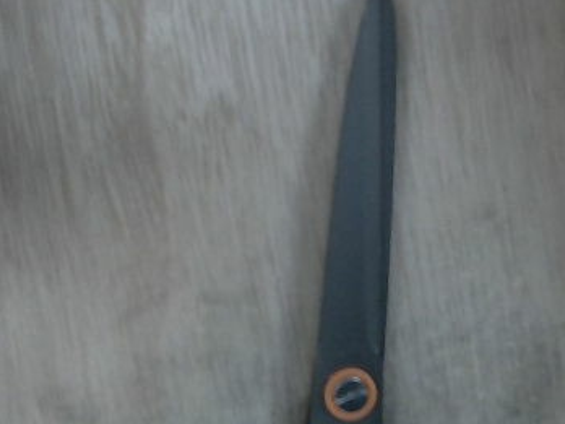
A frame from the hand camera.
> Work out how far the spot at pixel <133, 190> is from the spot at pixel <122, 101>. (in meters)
It comes to 0.017 meters.
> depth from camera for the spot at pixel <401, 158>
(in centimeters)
It's roughly 15.4 centimeters from the lens.
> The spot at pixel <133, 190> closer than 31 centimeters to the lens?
yep
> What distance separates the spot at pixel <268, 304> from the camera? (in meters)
About 0.153 meters.
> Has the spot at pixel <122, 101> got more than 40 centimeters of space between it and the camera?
nope
